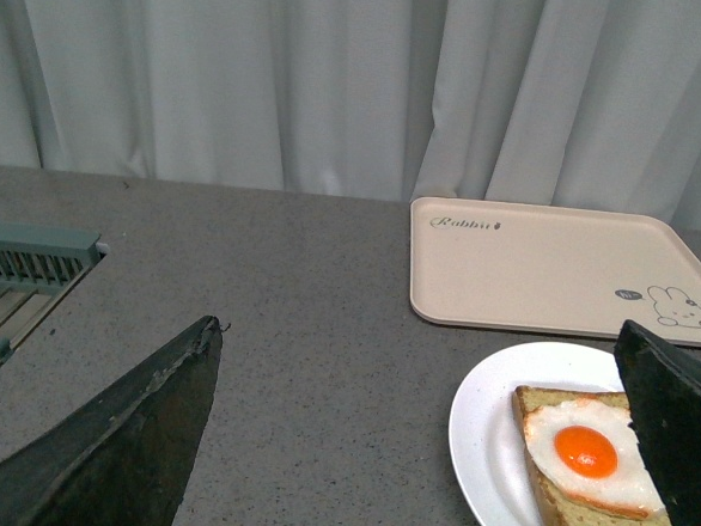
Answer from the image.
Q: For alignment with the plate near (x=483, y=435), what lateral step should the arm take? Reply in plain English.
A: Best guess: 3.1 inches right.
Q: In camera terms, does the TCP go up or down to point at the plate near (x=483, y=435)? Reply in plain English.
A: Go down to aim at the plate near (x=483, y=435).
Q: how far do the fingers have to go forward to get to the plate near (x=483, y=435)
Reply in plain English.
A: Roughly 6.6 inches.
